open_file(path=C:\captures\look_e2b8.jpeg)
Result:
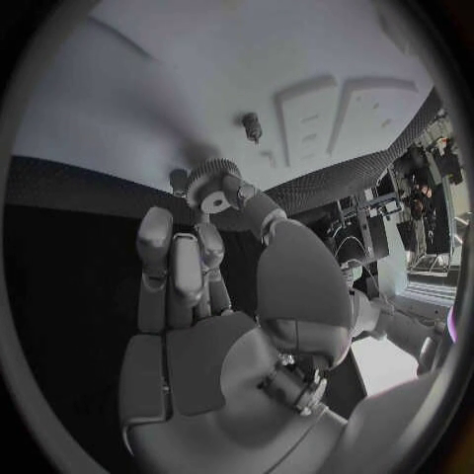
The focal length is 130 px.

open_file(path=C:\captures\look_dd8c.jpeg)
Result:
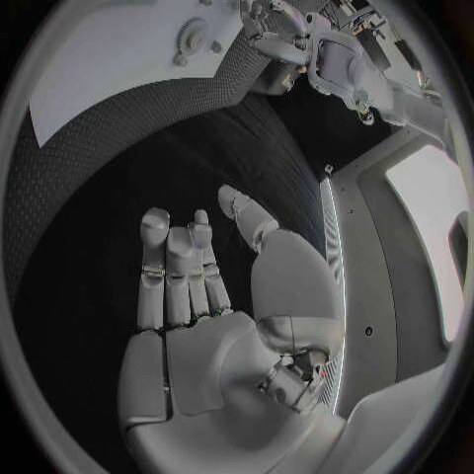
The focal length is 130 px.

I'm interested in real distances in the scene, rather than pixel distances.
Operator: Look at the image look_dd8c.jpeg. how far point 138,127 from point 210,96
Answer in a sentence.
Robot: My estimate is 26 centimeters.
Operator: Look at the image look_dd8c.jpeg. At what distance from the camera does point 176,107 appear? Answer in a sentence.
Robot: Point 176,107 sits about 25 centimeters away.
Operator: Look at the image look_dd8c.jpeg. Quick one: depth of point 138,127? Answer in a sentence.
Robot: It's about 19 centimeters away.
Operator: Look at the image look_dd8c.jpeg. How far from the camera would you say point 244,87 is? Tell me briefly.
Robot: Maybe 47 centimeters.
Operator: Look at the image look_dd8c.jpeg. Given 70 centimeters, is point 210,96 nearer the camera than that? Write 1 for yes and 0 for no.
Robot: 1
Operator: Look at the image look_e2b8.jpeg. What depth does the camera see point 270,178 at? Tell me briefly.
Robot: 21 centimeters, roughly.
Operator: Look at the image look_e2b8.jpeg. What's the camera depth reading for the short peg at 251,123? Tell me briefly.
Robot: Estimated at 9 centimeters.
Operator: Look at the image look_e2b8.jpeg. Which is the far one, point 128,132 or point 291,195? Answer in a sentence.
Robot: It would be point 291,195.
